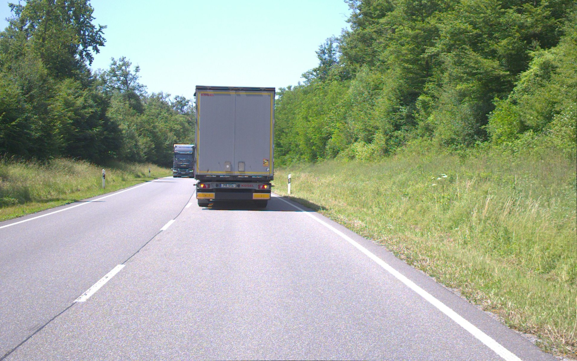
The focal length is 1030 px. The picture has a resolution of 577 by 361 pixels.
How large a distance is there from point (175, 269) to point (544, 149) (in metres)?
20.1

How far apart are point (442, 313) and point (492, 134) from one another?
112 ft

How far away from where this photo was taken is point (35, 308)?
1079cm

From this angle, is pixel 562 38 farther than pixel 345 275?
Yes

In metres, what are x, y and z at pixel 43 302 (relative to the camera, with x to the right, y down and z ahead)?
(-2.65, 1.36, 11.22)

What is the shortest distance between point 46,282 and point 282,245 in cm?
708

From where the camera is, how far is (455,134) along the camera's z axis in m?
47.7

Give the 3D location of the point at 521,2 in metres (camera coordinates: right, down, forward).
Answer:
(9.85, -7.25, 43.14)

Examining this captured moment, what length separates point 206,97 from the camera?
32.4 metres

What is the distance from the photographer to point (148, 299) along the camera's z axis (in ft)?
38.1

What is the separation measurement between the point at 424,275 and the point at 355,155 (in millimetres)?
64760

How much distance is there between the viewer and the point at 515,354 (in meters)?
8.32

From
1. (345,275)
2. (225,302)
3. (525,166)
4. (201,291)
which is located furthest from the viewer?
(525,166)

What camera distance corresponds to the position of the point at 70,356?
818 cm

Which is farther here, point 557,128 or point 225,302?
point 557,128

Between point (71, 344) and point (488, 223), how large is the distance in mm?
14861

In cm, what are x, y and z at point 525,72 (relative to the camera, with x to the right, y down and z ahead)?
(962, -415, 4144)

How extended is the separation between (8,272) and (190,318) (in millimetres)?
4972

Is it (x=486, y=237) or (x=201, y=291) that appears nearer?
(x=201, y=291)

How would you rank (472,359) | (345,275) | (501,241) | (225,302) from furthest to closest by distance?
(501,241)
(345,275)
(225,302)
(472,359)

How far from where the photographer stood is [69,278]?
13594 millimetres

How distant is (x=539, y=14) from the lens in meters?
39.8

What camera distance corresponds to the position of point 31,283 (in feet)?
42.8
